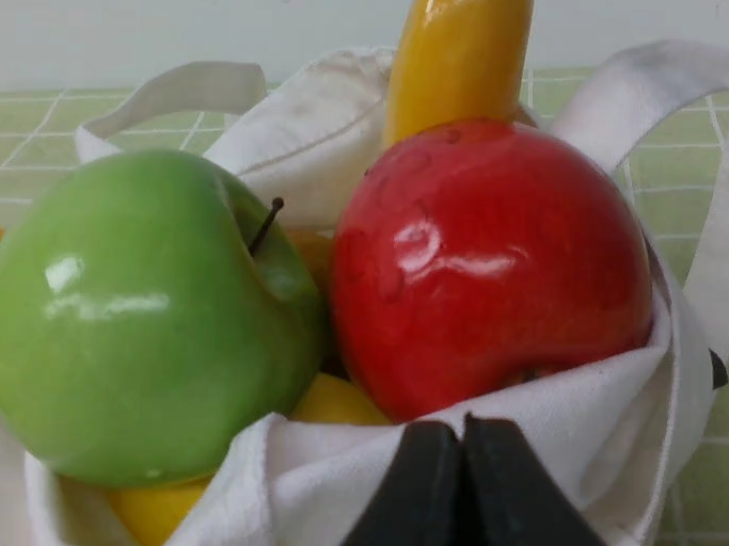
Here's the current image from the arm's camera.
> How far away does the red apple seen at 491,269 sit from the point where this was shot, in inches? Format: JSON
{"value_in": 8.1}
> Tell me how wide the green apple seen at 155,333 is. I need it in inches. Format: JSON
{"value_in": 3.0}
> Can you estimate how wide the red apple seen at 491,269 actually is, in inches? Format: JSON
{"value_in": 2.9}
